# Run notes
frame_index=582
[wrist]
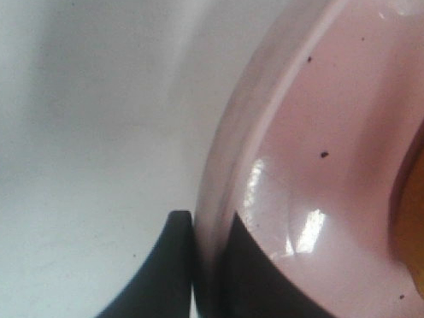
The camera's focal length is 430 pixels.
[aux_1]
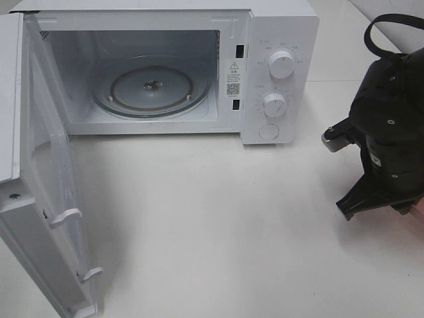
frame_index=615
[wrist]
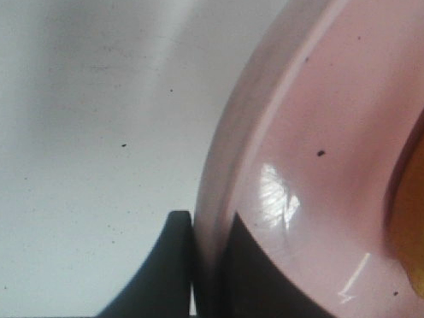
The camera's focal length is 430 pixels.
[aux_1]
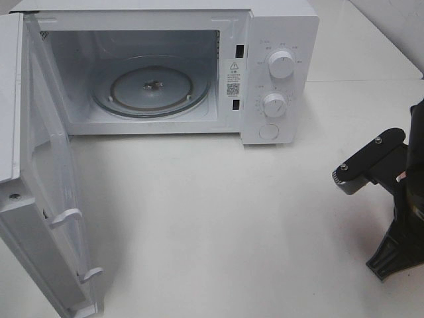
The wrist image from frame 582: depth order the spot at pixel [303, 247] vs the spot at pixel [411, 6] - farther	The spot at pixel [303, 247]
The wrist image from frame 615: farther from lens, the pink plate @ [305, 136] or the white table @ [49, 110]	The white table
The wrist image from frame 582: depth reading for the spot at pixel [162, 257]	3.5 inches
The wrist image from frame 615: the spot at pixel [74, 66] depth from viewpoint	6.4 inches
